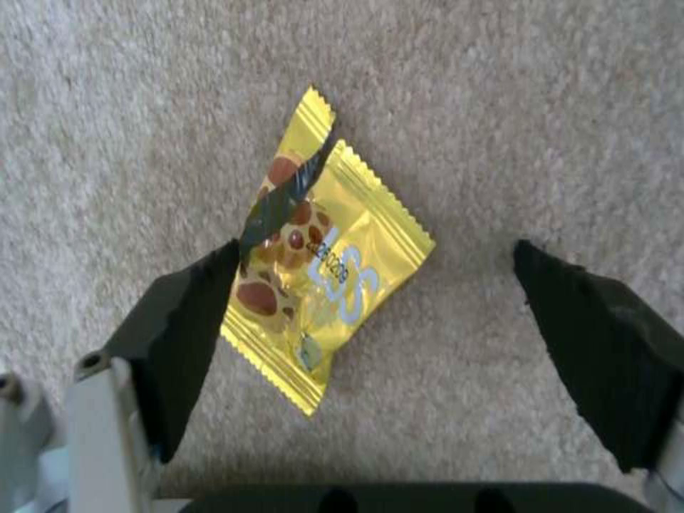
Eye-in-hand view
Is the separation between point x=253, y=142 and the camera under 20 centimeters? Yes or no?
Yes.
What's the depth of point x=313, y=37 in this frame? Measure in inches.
4.6 inches, roughly.
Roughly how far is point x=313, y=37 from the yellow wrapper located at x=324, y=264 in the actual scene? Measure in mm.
Close to 57 millimeters.
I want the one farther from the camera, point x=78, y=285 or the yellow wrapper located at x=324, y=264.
That would be point x=78, y=285.
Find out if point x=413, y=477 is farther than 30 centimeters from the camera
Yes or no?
No.
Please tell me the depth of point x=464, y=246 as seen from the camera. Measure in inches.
Somewhere near 4.9 inches.
